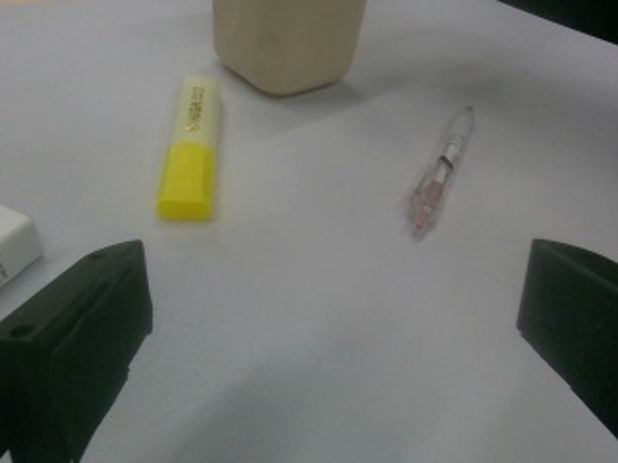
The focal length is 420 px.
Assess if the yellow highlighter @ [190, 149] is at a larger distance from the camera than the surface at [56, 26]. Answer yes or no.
no
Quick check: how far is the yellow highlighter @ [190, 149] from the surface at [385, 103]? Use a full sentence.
The vector from the yellow highlighter @ [190, 149] to the surface at [385, 103] has a length of 15.5 cm.
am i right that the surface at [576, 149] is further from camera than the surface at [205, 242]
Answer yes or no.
yes
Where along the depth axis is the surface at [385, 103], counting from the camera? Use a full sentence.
The range from the camera to the surface at [385, 103] is 29.9 cm.
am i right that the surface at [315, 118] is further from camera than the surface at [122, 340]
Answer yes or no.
yes
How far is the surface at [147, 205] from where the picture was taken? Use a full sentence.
The z-distance from the camera to the surface at [147, 205] is 19.2 cm.
